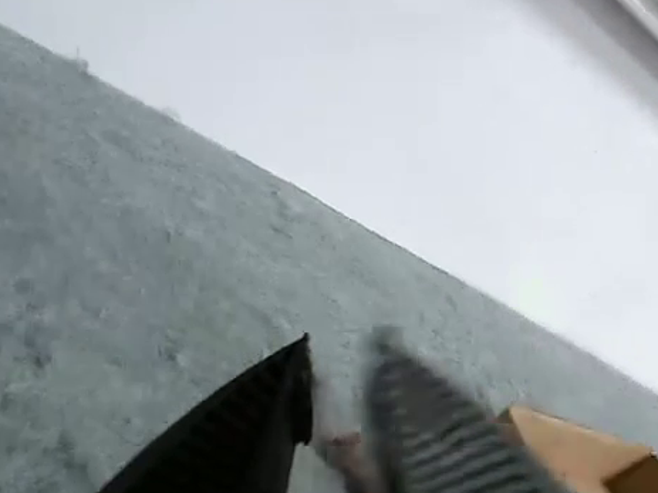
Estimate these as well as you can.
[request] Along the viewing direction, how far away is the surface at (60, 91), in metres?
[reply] 0.372 metres
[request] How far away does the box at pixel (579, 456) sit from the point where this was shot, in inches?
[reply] 15.8 inches
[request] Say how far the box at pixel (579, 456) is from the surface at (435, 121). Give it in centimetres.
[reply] 24.6 centimetres
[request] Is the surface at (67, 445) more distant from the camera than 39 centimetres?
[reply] no
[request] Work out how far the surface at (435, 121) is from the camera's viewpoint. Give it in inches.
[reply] 18.1 inches
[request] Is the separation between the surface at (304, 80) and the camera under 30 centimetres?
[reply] no
